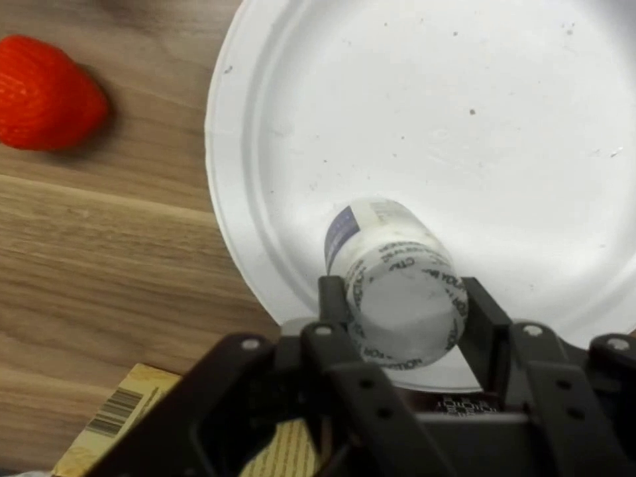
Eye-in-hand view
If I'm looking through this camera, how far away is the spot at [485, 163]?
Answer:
~221 millimetres
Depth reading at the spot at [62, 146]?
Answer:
~211 millimetres
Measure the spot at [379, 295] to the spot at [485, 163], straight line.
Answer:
~105 millimetres
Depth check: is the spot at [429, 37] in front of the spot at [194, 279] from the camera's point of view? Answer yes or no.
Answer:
yes
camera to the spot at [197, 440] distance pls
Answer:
~87 millimetres
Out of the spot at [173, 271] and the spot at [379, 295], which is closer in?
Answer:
the spot at [379, 295]
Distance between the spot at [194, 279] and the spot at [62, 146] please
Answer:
~85 millimetres
